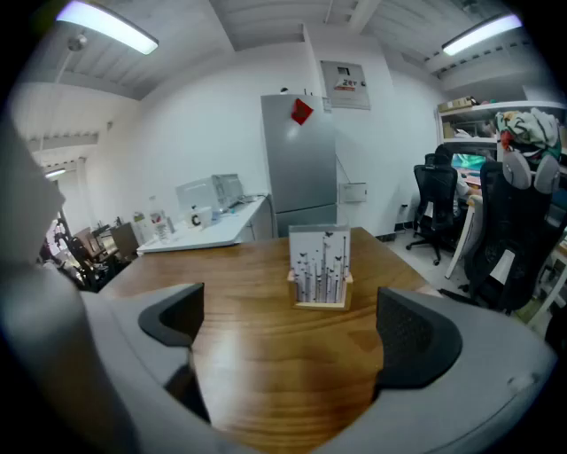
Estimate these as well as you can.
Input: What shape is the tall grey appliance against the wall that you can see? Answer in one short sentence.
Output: It is a tall, upright rectangular box.
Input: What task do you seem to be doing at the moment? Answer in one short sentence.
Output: You seem to be reaching with an open gripper toward the item standing on the wooden table.
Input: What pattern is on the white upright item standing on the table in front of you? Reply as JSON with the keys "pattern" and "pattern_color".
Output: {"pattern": "thin vertical stems with small dark shapes", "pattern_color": "black and grey"}
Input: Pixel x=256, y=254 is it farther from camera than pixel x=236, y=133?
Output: No
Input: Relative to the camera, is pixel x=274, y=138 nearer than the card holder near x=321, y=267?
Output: No
